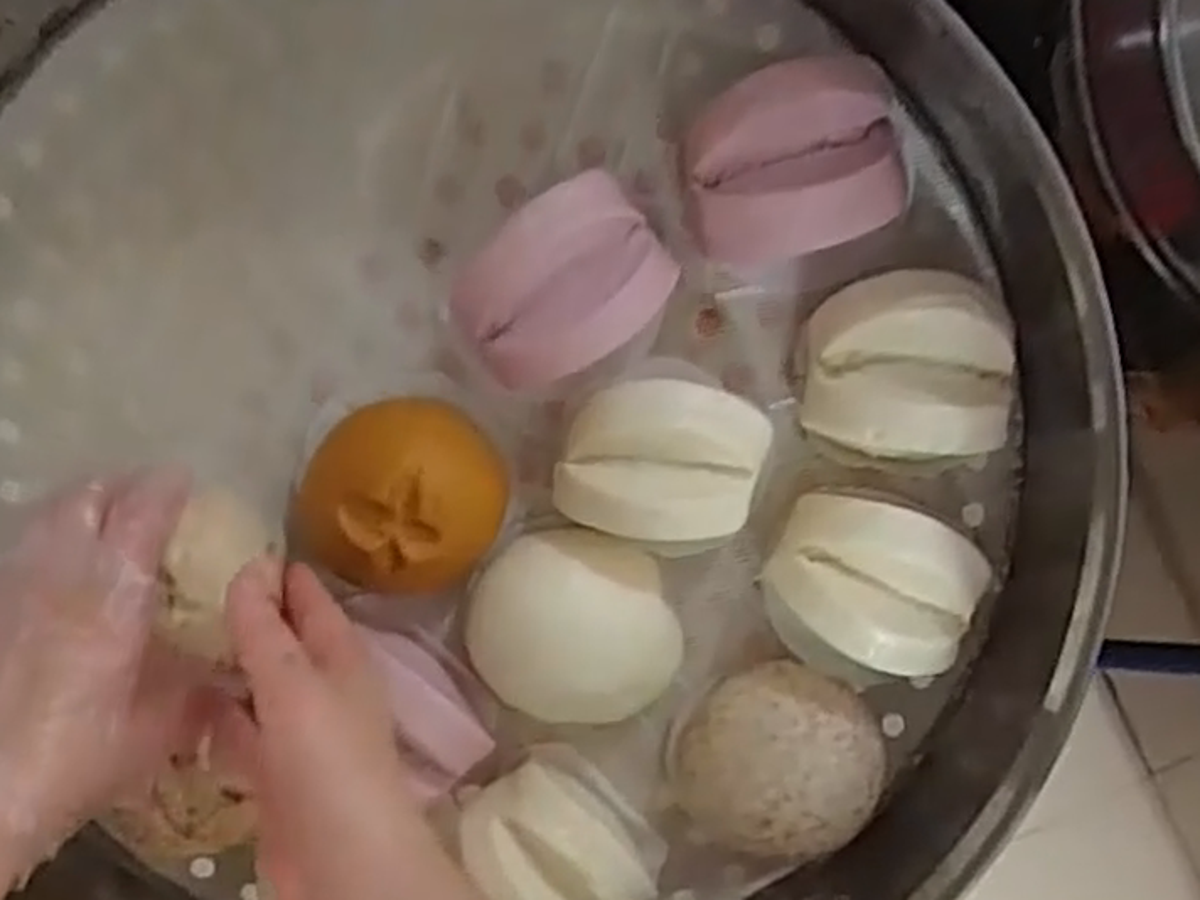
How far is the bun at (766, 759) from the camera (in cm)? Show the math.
Opposite edges: (672, 759), (886, 759)
Physical size ≈ 9.6 cm
Size in pixels = 886 - 672 = 214 px
Focal length ≈ 1160 px
Distance from the camera = focal length · physical size / size in pixels = 1160 · 9.6 / 214 = 52.0 cm
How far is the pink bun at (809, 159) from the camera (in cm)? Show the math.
Opposite edges: (682, 161), (904, 161)
Physical size ≈ 8.8 cm
Size in pixels = 904 - 682 = 222 px
Distance from the camera = focal length · physical size / size in pixels = 1160 · 8.8 / 222 = 46.0 cm
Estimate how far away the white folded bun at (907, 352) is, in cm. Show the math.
Opposite edges: (803, 363), (1015, 363)
Physical size ≈ 8.8 cm
Size in pixels = 1015 - 803 = 212 px
Distance from the camera = focal length · physical size / size in pixels = 1160 · 8.8 / 212 = 48.2 cm
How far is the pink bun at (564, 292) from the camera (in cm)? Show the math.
Opposite edges: (468, 342), (645, 217)
Physical size ≈ 9.0 cm
Size in pixels = √((645 - 468)² + (342 - 217)²) = 217 px
Distance from the camera = focal length · physical size / size in pixels = 1160 · 9.0 / 217 = 48.1 cm
